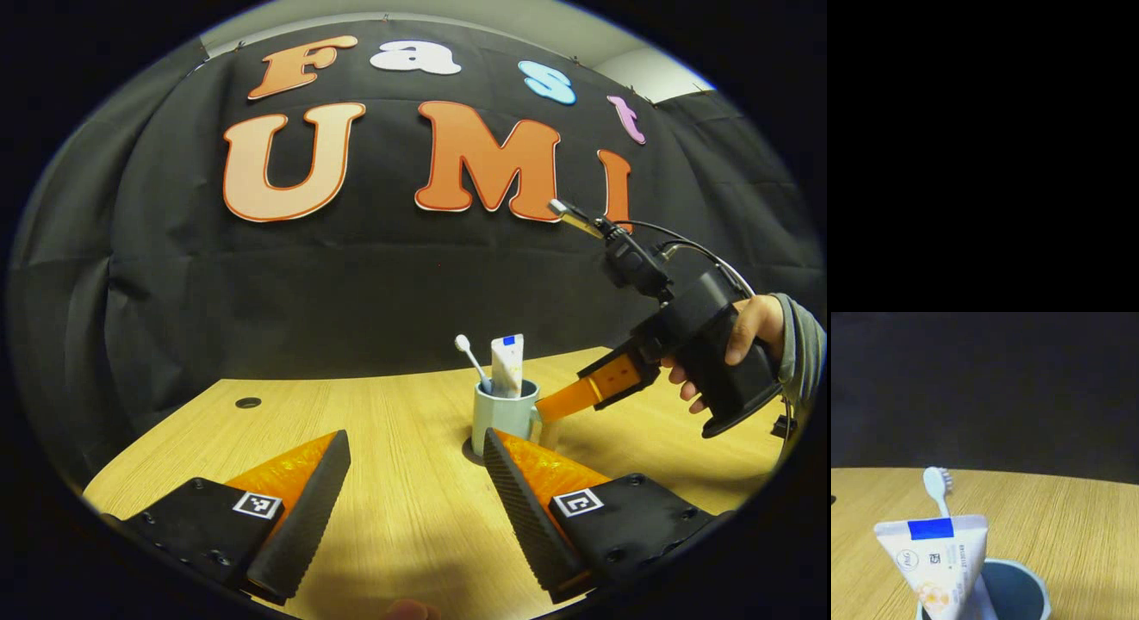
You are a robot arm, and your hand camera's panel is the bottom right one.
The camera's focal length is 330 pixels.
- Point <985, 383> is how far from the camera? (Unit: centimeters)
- Depth: 42.2cm.
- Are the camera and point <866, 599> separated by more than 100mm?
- Yes.
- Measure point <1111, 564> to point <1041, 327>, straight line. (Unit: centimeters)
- Around 31.2cm.
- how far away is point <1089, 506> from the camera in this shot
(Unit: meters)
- 0.429m, roughly.
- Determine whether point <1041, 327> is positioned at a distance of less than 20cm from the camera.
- No.
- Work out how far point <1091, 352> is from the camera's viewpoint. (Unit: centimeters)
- The camera is 34.7cm from point <1091, 352>.
